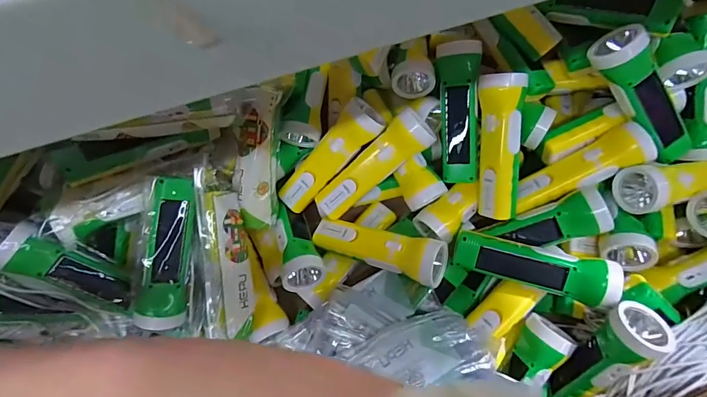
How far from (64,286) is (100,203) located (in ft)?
0.346

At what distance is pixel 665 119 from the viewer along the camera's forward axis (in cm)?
41.8

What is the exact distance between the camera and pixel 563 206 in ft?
1.386

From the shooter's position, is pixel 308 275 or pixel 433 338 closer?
pixel 433 338

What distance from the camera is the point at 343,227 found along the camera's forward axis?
0.485m

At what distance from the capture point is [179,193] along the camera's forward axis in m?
0.419

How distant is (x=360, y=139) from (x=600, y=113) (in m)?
0.289

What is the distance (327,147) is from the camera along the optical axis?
46.4 cm

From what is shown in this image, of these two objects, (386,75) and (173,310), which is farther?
(386,75)

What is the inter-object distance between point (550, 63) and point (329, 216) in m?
0.339

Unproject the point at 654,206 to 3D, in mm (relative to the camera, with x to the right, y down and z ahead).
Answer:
(319, 8, 402)

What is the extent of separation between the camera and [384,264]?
453mm

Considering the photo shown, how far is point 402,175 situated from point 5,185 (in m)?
0.432

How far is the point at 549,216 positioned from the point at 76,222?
50.3cm

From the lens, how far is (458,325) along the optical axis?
42.9cm

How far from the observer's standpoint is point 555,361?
1.344ft

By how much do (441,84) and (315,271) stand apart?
27.2cm

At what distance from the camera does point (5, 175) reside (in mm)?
403

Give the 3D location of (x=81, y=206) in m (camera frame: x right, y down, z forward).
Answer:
(-0.280, 0.008, 0.401)

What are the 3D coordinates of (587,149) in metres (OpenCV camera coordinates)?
(0.277, -0.058, 0.447)
